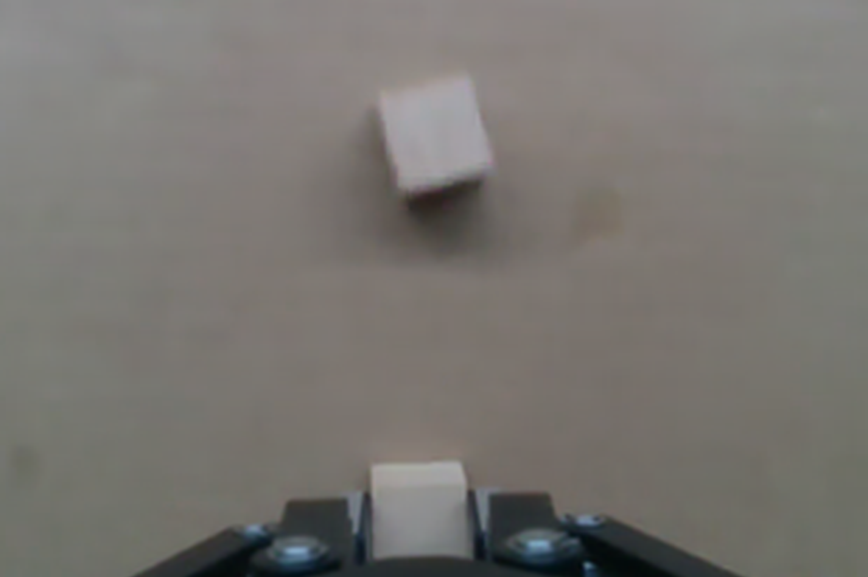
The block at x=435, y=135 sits 25.4cm from the camera.
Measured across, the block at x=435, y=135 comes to 2.0cm.
